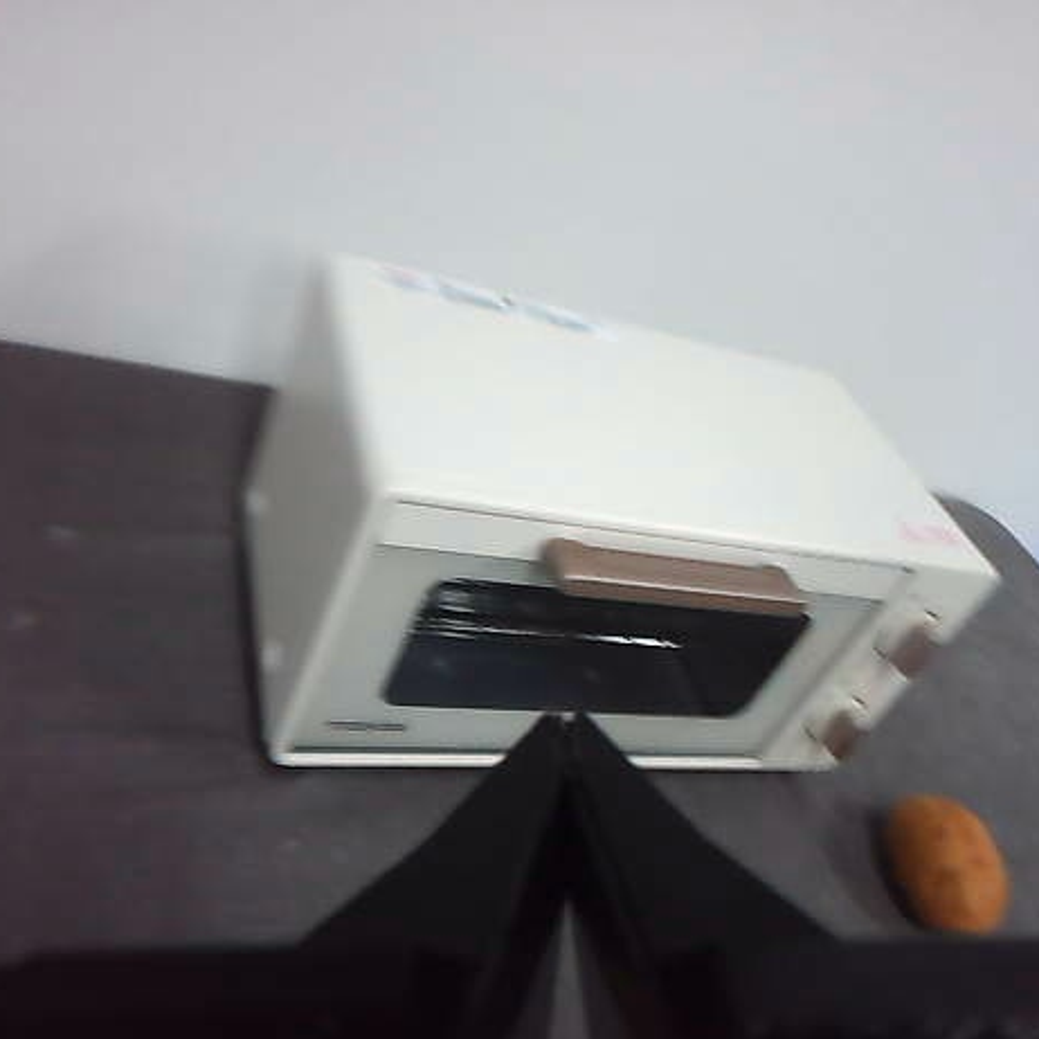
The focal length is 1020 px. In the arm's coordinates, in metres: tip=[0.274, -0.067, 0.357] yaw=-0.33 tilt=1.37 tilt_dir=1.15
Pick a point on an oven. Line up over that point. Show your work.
Oven: at (594, 574)
Where the gripper would land: below the image
Offset right in the image ≈ 0.071 m
Offset up in the image ≈ 0.265 m
Image right, in the arm's axes = (cos(yaw), sin(yaw)) = (cos(-0.33), sin(-0.33)) = (0.946, -0.324)
Image up, in the arm's axes = (-sin(yaw), cos(yaw)) = (0.324, 0.946)
Move = offset right × image right + offset up × image up = 0.071 × (0.946, -0.324) + 0.265 × (0.324, 0.946) = (0.153, 0.228) m
New position = tip + move = (0.274, -0.067) + (0.153, 0.228) = (0.427, 0.161) m
Distance to move = √(0.153² + 0.228²) = 0.275 m
Lined up to begin with (within 0.02 m)? 0.275 ≥ 0.02, so no
